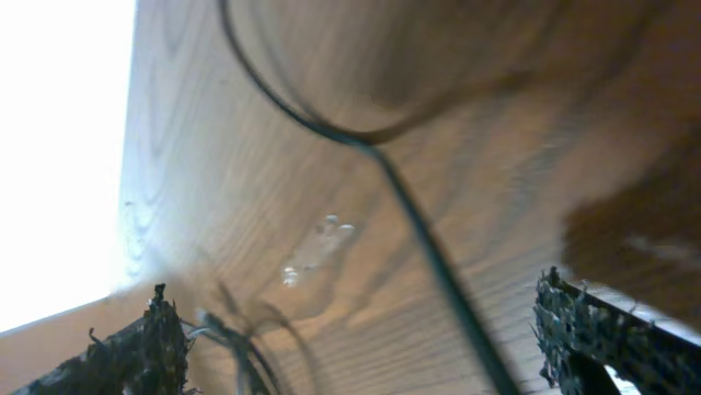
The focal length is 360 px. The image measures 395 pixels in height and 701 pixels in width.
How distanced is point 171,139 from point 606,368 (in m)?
0.353

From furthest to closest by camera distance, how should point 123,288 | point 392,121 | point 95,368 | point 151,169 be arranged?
point 123,288 → point 151,169 → point 392,121 → point 95,368

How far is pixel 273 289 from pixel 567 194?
19.4 centimetres

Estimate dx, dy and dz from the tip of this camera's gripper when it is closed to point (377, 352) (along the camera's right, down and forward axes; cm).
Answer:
(1.5, 4.3, 8.1)

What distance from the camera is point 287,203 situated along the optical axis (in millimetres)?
208

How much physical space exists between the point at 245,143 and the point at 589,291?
0.197 metres

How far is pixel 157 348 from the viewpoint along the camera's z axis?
8.5 cm

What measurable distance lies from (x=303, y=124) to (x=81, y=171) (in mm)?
497

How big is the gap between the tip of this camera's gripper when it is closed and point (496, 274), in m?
0.058

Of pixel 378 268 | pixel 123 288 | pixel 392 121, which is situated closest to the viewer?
pixel 392 121

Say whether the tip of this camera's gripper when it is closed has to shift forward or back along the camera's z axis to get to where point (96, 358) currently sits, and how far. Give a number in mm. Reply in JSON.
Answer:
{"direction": "back", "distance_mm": 27}

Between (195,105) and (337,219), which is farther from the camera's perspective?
(195,105)

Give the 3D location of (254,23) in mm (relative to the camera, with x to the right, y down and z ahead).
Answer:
(-51, -96, 196)

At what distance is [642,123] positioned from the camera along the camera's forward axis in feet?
0.280

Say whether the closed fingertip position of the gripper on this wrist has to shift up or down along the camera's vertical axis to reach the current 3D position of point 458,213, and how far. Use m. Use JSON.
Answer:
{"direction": "up", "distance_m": 0.029}

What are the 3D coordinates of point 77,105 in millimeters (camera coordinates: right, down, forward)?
(-316, -105, 412)

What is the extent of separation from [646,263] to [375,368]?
13.0 centimetres

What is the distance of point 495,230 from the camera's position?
0.118 metres

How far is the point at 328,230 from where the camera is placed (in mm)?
186

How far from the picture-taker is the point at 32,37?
1.064 ft

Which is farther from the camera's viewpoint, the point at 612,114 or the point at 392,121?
the point at 392,121

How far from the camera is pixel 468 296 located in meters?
0.131

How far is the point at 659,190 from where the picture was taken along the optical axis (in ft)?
0.280

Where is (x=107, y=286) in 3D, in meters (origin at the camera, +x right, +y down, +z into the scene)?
(-0.662, 0.251, 0.973)

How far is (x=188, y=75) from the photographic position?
27.5 cm

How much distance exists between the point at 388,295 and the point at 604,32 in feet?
0.402

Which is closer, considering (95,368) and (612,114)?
(95,368)
